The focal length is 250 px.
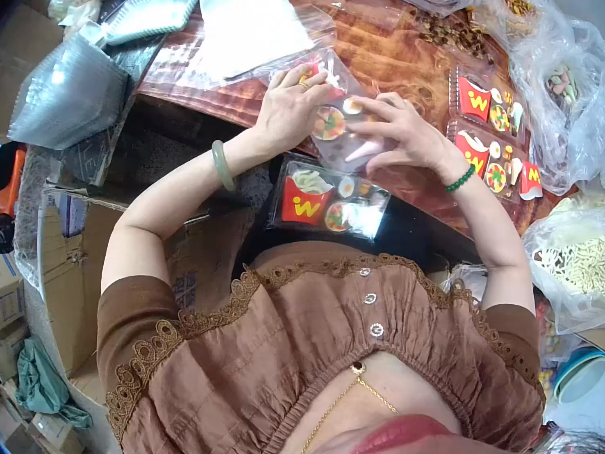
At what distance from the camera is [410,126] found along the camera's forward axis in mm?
296

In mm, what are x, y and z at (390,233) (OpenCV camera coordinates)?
(182, 12, 502)

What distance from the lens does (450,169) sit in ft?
1.00

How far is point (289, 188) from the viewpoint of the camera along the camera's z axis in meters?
0.40

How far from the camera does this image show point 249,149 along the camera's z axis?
0.976 ft

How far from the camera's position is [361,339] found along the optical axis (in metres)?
0.19

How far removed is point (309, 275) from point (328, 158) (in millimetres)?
202

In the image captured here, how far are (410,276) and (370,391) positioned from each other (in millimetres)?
119

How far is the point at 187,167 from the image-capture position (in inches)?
11.43

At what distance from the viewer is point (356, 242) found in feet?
1.54

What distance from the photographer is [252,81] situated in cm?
35.5

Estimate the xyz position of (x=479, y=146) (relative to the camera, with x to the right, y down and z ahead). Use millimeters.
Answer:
(305, -147, 345)

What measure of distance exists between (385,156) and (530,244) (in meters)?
0.42

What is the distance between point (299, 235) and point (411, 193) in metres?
0.20

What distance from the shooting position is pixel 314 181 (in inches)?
15.97

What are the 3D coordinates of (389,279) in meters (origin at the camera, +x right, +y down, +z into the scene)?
(0.081, 0.049, 0.221)

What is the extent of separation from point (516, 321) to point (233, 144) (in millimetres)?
407
